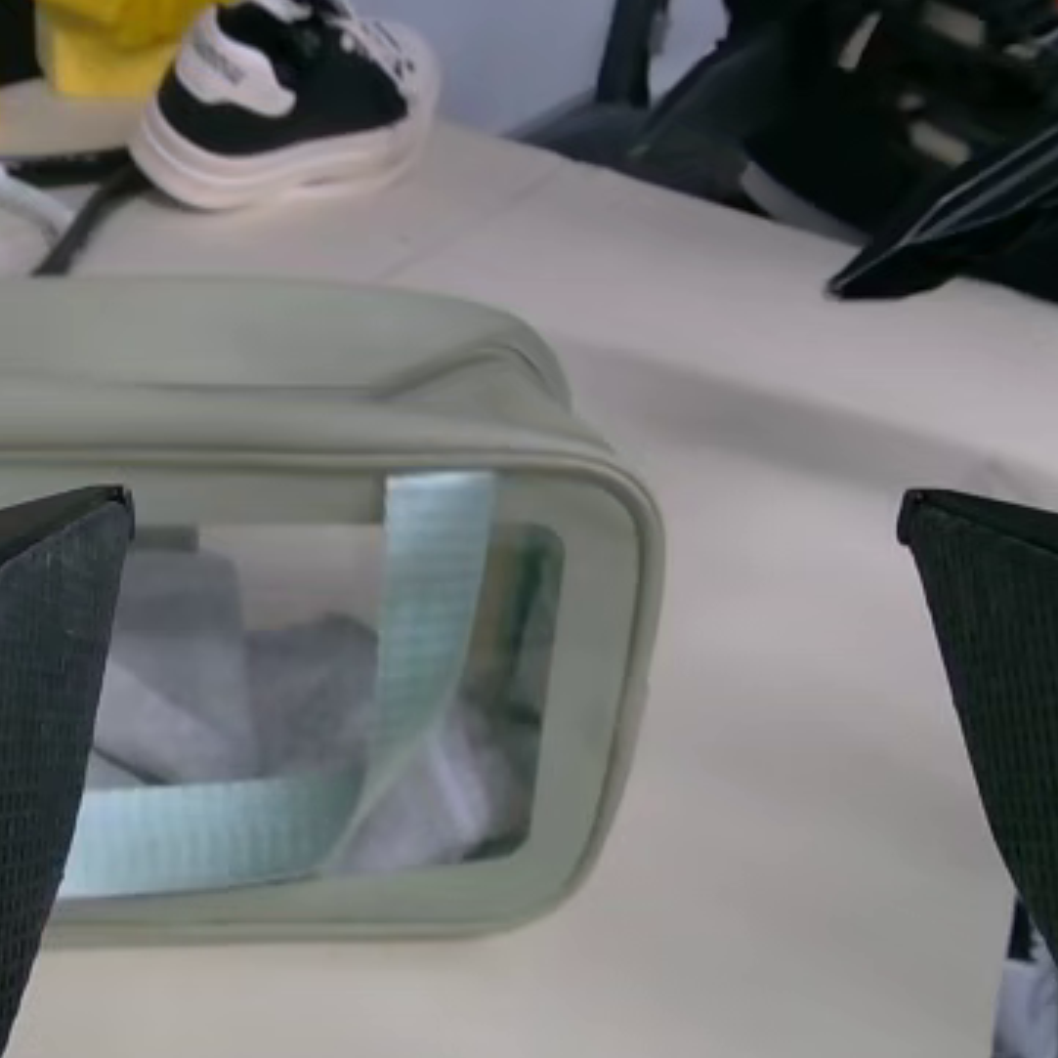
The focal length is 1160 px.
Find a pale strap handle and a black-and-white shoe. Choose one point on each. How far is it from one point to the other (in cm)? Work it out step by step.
Pale strap handle: pixel (435, 619), depth ≈ 25.8 cm
Black-and-white shoe: pixel (274, 89), depth ≈ 65.9 cm
Gap in the image plane ≈ 25.9 cm
Depth gap = 65.9 − 25.8 = 40.1 cm
Straight-line distance = √(gap in the image plane² + depth gap²) = √(25.9² + 40.1²) = 47.7 cm
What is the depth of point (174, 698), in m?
0.301
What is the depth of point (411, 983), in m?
0.301
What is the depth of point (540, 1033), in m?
0.294
